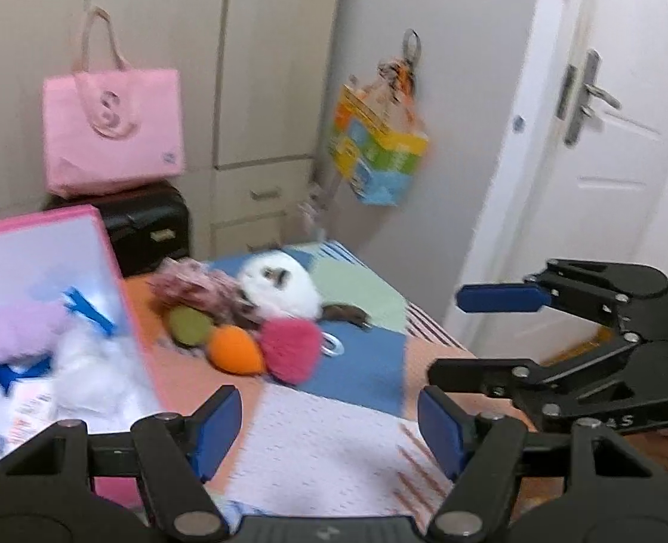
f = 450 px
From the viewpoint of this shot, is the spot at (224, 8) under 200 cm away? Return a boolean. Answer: true
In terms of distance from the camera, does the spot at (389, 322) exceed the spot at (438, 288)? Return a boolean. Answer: false
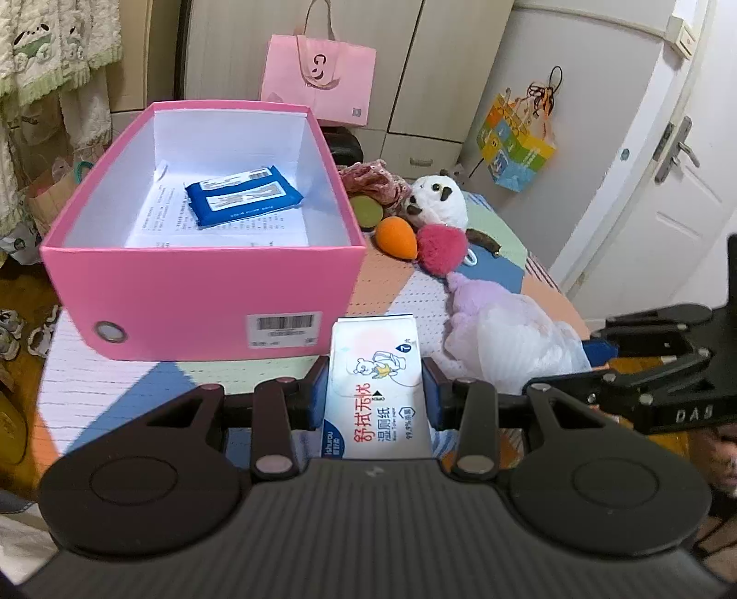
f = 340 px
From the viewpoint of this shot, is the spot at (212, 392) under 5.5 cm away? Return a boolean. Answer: false
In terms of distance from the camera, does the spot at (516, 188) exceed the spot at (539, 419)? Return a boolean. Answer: true
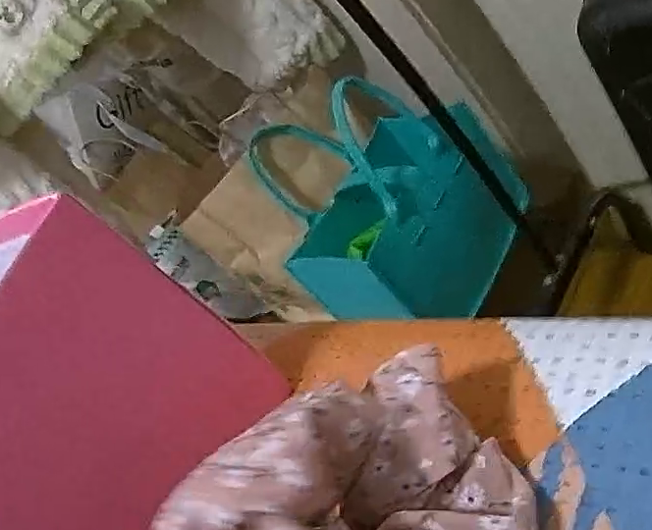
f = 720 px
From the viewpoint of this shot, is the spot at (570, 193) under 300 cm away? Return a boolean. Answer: true
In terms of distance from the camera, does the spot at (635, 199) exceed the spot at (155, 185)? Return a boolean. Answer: false
